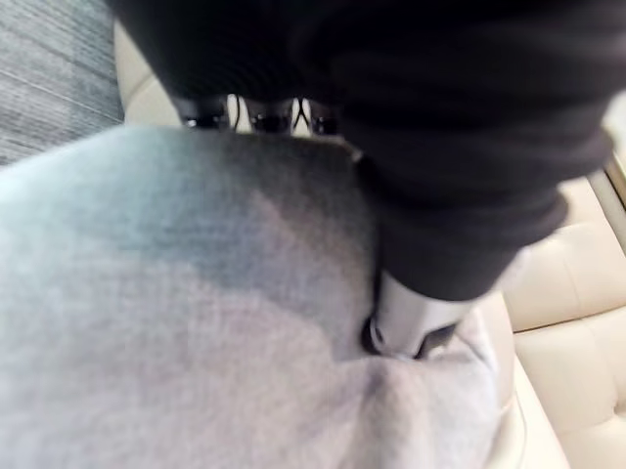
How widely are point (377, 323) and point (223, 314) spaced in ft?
0.145

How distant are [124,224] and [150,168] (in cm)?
1.6

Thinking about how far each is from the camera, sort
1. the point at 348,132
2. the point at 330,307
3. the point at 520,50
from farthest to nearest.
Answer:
1. the point at 330,307
2. the point at 348,132
3. the point at 520,50

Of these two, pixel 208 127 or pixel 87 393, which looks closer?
pixel 87 393

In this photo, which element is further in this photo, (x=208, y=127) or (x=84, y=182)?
(x=208, y=127)

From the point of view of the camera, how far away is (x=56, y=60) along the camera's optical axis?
40.0cm

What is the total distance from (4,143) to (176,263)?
418 mm

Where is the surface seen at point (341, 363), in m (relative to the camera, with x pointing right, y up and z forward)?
(0.006, -0.035, 0.085)

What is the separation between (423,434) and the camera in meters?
0.083

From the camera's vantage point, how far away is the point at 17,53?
14.08 inches

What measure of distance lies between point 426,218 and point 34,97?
0.518 meters

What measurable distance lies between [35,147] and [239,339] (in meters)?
0.445

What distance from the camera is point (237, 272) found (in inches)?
2.96

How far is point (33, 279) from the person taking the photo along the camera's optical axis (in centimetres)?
6.4

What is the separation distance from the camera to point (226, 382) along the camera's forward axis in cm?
6.8

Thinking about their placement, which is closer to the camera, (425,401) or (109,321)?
(109,321)

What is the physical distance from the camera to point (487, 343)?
0.104 m

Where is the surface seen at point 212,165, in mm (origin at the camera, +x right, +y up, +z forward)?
(-30, 21, 81)

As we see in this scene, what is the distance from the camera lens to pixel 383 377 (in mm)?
89

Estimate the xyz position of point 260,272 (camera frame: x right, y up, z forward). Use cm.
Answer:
(-1.6, -0.7, 7.6)

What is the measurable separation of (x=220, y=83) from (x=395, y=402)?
96 mm

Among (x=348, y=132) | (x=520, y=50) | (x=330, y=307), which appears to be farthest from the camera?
(x=330, y=307)

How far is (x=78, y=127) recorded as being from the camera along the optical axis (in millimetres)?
400
